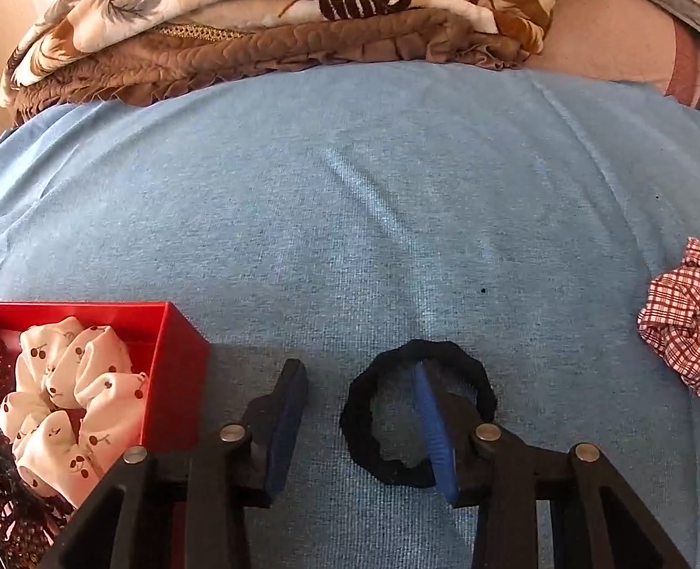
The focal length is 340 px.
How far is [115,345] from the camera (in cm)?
11.5

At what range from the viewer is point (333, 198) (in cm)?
17.3

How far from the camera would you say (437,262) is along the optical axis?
148 mm

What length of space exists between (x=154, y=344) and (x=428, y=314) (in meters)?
0.118

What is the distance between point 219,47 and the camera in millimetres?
251

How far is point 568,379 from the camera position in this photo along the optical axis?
0.374 feet

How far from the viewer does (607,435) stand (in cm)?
9.8

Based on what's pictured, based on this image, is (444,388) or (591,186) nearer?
(444,388)

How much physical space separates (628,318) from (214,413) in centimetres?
19.3

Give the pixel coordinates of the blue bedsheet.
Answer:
(392, 199)

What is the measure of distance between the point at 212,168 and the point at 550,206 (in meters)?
0.208

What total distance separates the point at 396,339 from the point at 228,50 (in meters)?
0.307

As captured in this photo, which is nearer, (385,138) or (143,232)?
(143,232)

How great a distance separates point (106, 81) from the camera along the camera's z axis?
0.273 metres

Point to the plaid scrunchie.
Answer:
(687, 312)

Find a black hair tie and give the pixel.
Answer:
(365,420)

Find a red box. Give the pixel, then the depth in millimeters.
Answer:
(176, 369), 106 millimeters

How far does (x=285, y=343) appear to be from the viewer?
0.133 meters

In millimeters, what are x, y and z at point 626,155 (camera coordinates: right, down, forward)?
(217, -102, 184)

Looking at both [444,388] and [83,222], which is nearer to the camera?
[444,388]

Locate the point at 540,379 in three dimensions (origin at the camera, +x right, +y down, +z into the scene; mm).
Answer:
(76, 39, 116)

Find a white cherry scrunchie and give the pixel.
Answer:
(70, 396)
